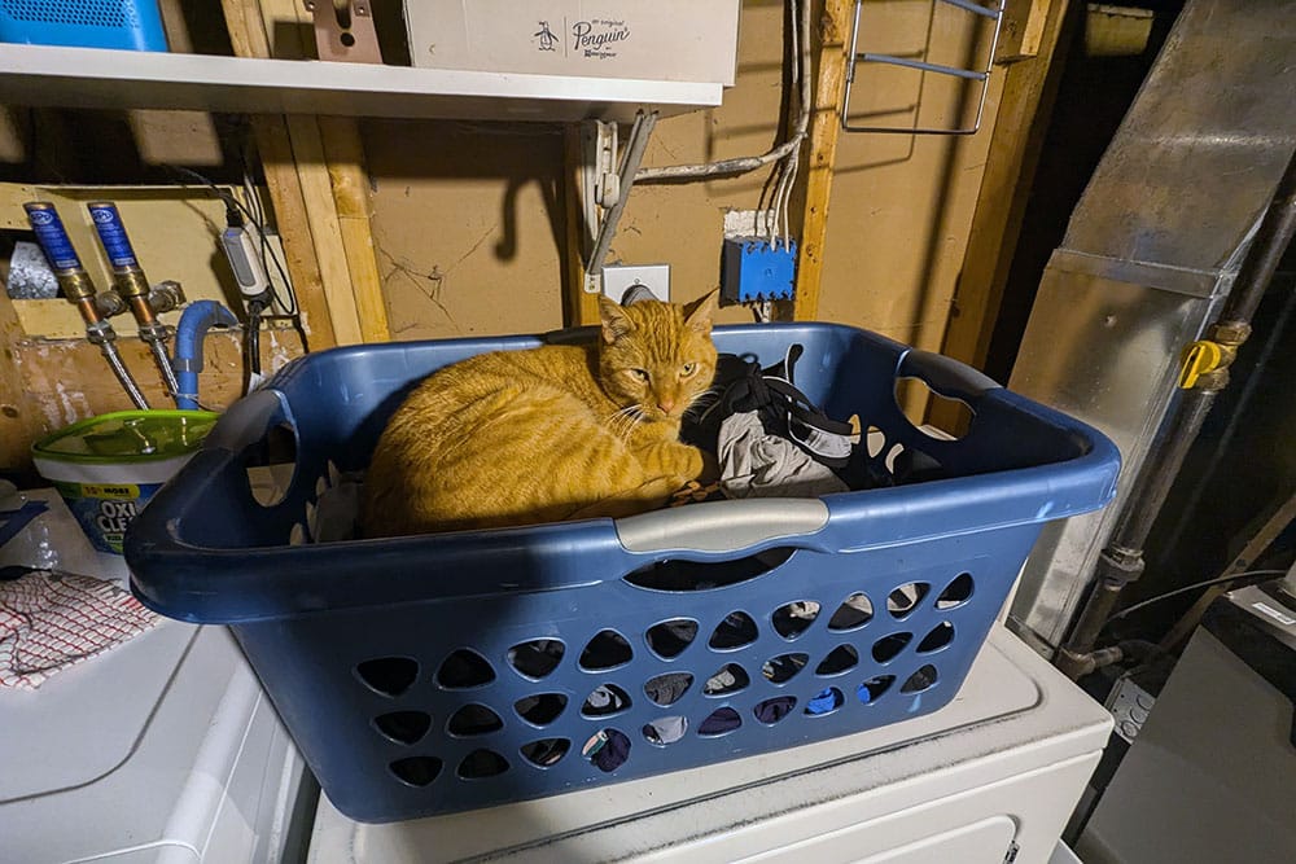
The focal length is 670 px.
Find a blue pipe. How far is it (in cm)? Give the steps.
Pixel: (193, 347)
Opposite edges: (178, 407), (208, 301)
Size in pixels = √((208 − 178)² + (407 − 301)²) = 110 px
Real size ≈ 12.6 cm
Distance from the camera = focal length × real size / size in pixels = 670 × 12.6 / 110 = 76.7 cm
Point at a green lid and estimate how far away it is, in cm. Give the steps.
Pixel: (127, 437)
Opposite edges: (31, 448), (215, 421)
Size in pixels = √((215 − 31)² + (448 − 421)²) = 186 px
Real size ≈ 17.2 cm
Distance from the camera = focal length × real size / size in pixels = 670 × 17.2 / 186 = 62.0 cm
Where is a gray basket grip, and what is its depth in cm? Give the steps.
Pixel: (722, 526)
Opposite edges: (618, 534), (826, 516)
Size in pixels = √((826 − 618)² + (534 − 516)²) = 209 px
Real size ≈ 12.0 cm
Distance from the camera = focal length × real size / size in pixels = 670 × 12.0 / 209 = 38.5 cm
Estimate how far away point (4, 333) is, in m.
0.755
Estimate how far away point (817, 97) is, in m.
0.913
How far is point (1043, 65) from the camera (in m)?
1.046
